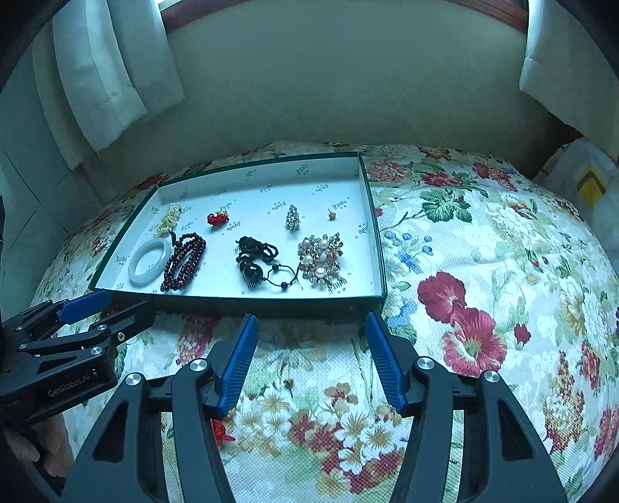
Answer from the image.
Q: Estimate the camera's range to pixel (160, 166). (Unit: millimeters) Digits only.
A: 474
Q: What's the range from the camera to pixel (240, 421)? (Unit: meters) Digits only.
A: 0.134
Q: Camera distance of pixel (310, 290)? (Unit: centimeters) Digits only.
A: 19.8
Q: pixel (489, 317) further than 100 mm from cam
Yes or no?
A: Yes
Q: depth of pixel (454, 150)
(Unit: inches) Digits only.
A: 15.0
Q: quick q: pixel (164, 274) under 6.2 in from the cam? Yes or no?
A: No
